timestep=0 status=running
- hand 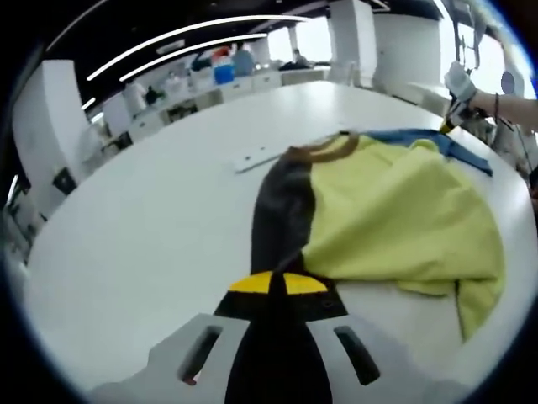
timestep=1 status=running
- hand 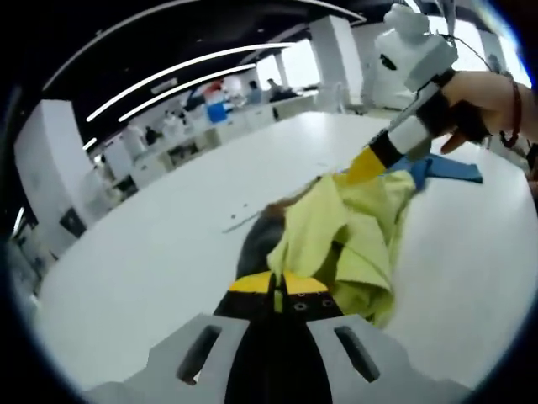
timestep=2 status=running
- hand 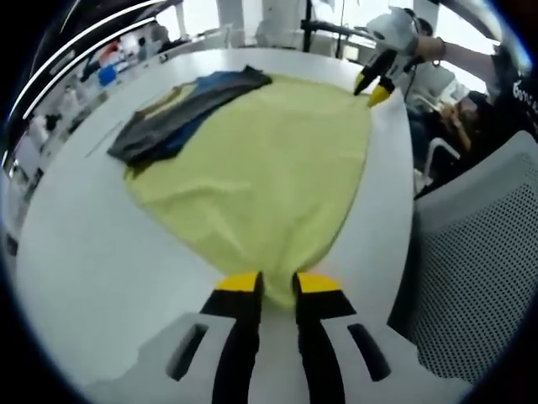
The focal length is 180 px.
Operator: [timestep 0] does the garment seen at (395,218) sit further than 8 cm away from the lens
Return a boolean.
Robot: true
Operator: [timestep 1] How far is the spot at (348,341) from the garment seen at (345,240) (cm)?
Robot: The actual distance between the spot at (348,341) and the garment seen at (345,240) is close to 9.6 cm.
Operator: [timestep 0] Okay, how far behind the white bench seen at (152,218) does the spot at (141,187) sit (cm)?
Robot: The depth gap between the white bench seen at (152,218) and the farther spot at (141,187) is 6.9 cm.
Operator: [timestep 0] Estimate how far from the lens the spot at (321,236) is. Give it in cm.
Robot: The range from the camera to the spot at (321,236) is 13.0 cm.
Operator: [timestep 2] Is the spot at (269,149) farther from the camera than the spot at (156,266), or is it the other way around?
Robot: Of the spot at (269,149) and the spot at (156,266), the one with the larger depth is the spot at (269,149).
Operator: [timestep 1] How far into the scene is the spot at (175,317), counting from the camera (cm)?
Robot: The image puts the spot at (175,317) at a depth of 17.1 cm.
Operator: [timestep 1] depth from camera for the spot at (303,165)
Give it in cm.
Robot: The estimated depth of the spot at (303,165) from the camera is 42.1 cm.
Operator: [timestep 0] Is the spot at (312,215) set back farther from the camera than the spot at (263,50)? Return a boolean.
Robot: false
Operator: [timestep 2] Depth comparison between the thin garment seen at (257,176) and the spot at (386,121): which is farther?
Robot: Depth comparison of the thin garment seen at (257,176) and the spot at (386,121): the farther is the spot at (386,121).
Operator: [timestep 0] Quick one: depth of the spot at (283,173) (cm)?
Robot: The estimated depth of the spot at (283,173) from the camera is 22.4 cm.
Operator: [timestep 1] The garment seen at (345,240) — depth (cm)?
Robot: The garment seen at (345,240) has a depth from the camera of 13.8 cm.
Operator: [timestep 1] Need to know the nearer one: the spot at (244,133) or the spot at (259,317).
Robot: Comparing how far the spot at (244,133) and the spot at (259,317) are from the camera, the nearer is the spot at (259,317).
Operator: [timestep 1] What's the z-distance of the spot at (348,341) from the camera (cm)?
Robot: The z-distance from the camera to the spot at (348,341) is 4.9 cm.
